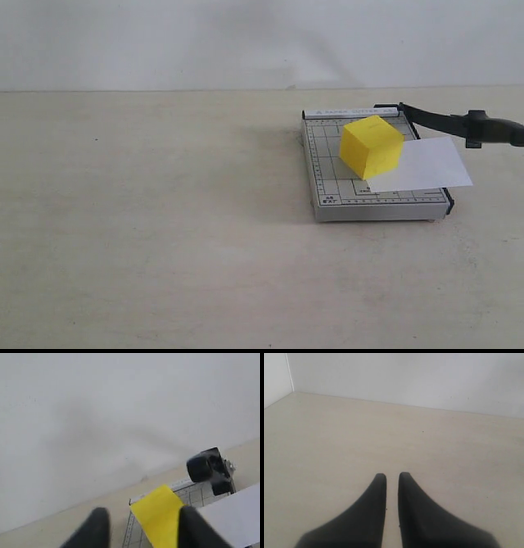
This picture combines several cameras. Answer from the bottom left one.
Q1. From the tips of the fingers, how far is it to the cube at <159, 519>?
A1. 30.6 centimeters

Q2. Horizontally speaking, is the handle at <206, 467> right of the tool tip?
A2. yes

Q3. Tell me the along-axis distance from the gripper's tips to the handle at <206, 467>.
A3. 13.5 centimeters

